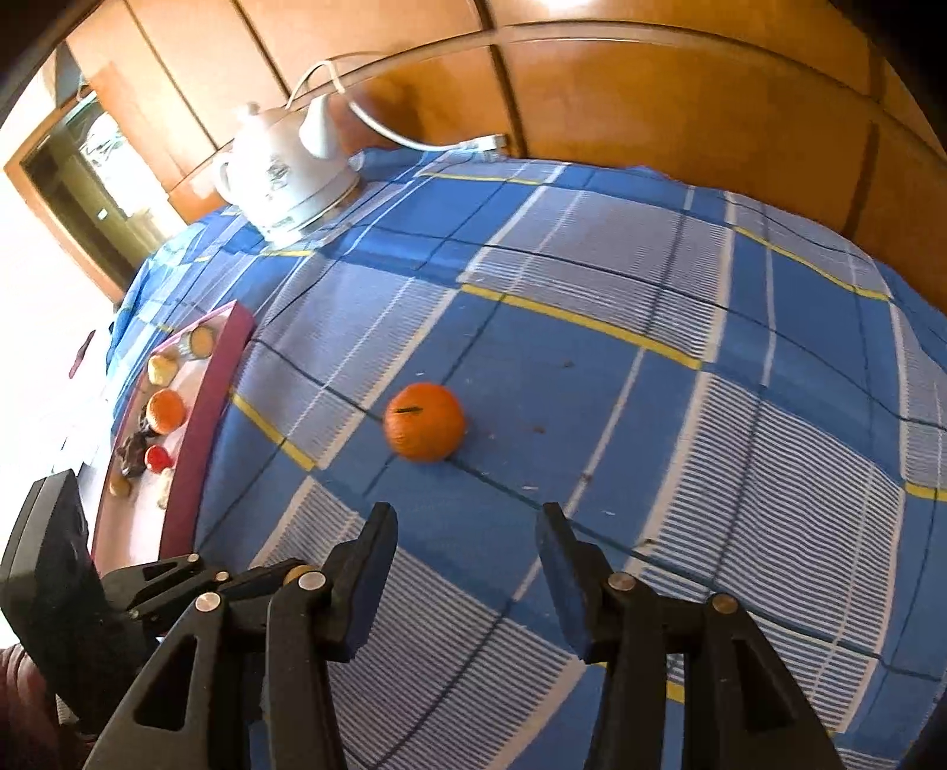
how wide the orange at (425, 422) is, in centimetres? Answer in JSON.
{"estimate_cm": 4.2}
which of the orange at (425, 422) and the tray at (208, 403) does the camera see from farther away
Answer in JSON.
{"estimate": "tray"}
